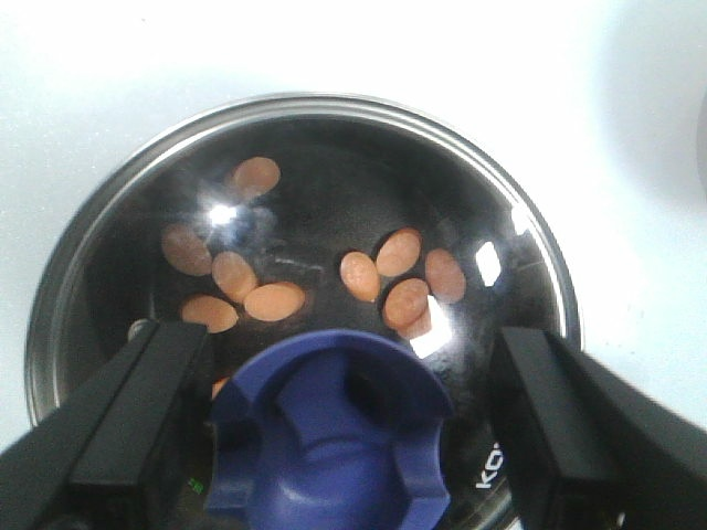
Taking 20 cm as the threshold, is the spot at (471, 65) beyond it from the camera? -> Yes.
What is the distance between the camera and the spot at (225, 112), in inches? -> It's about 6 in away.
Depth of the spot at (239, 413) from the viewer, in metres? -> The camera is 0.11 m from the spot at (239, 413).
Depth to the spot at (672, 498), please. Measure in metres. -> Estimated at 0.07 m.
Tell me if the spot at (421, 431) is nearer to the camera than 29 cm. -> Yes.
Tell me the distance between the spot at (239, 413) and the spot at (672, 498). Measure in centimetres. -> I'd say 8 cm.
